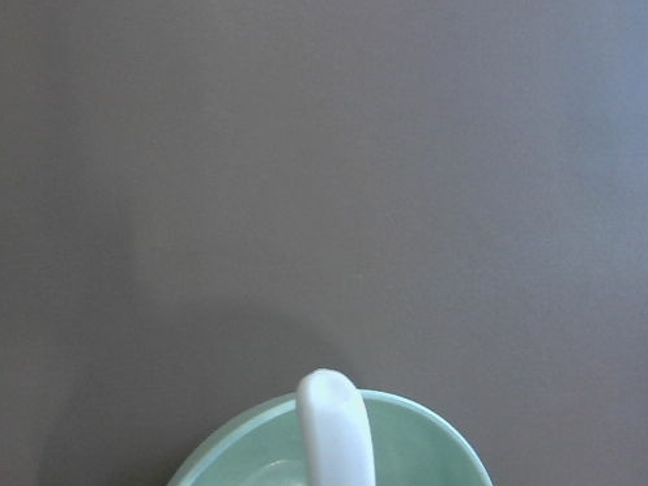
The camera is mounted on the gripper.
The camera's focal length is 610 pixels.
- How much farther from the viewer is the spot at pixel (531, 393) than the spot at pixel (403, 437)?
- Close to 49 mm.
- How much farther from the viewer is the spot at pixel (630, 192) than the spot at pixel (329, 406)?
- Close to 199 mm.
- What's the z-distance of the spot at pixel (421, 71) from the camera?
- Close to 283 mm.
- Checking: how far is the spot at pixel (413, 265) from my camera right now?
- 278 mm.
